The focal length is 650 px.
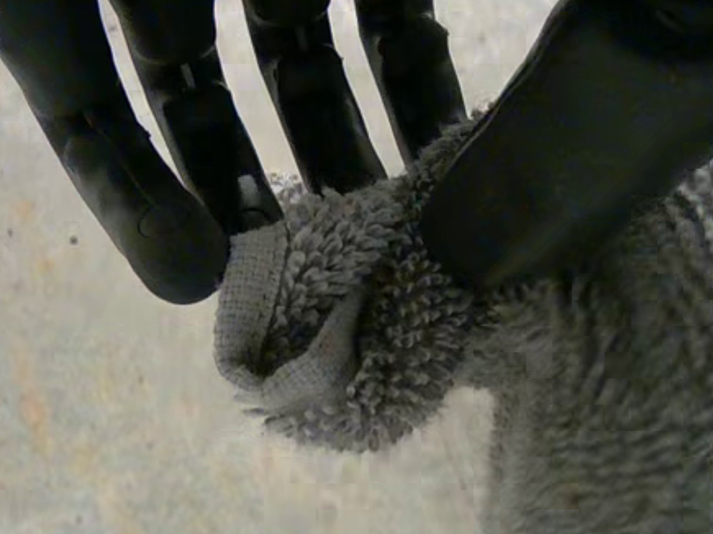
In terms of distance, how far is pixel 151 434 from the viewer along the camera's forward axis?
1.893 ft

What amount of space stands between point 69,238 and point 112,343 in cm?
11.9

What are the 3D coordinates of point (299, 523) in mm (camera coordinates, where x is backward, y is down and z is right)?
(-558, 228, -51)

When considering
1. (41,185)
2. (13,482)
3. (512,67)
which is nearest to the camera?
(13,482)

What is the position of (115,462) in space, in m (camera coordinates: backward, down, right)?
(-0.565, 0.175, -0.214)

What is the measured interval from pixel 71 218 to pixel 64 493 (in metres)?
0.266

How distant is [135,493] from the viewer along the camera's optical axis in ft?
1.826

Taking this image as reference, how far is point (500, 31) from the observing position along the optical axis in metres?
0.801

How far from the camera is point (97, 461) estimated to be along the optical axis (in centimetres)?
56.5

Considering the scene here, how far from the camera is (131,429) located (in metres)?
0.577

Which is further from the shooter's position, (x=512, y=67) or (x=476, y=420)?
(x=512, y=67)

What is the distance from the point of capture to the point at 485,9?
813mm

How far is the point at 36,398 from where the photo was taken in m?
0.581

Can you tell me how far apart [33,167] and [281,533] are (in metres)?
0.441

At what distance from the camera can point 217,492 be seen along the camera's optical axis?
562 mm

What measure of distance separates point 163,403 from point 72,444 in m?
0.084

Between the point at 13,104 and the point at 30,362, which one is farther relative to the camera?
the point at 13,104

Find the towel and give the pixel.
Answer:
[338,318]
